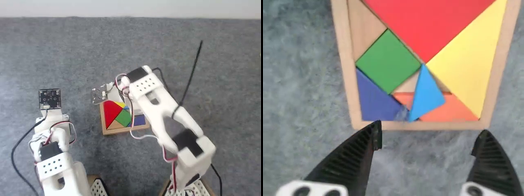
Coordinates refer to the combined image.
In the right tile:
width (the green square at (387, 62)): 36 millimetres
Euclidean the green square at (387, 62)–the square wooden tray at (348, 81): 35 millimetres
